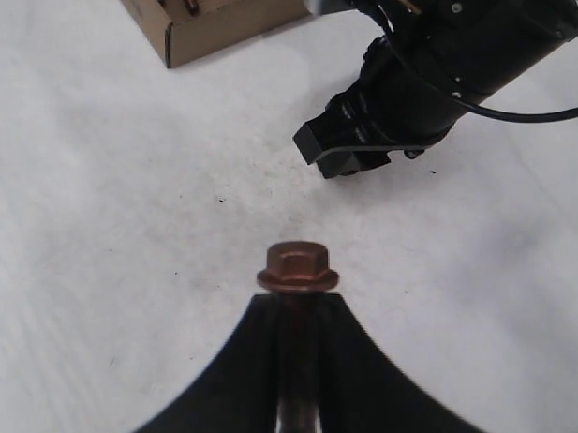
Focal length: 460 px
1. Would the copper flanged bolt at [297, 268] be more than 20 cm from the camera in this shot? (yes/no)
No.
2. How much depth separates the spot at pixel [34, 196] from the spot at pixel [112, 28]?
5.4 cm.
3. Check whether the distance from the camera to the spot at pixel [231, 129] exceeds 23 cm. (yes/no)
Yes.
4. The spot at pixel [216, 108] is how far from the camera?
36.6 cm.
5. Please determine whether the spot at pixel [208, 65] is closer to the camera than the spot at pixel [370, 136]. (yes/no)
No.
